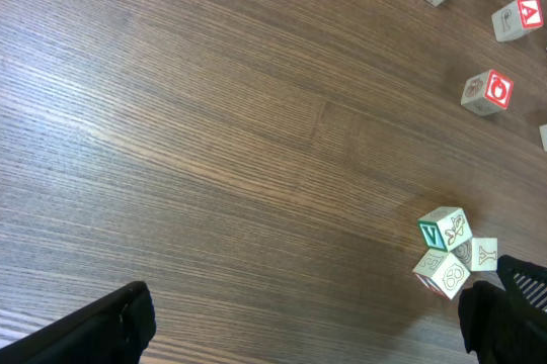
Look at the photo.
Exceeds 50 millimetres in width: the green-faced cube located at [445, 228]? no
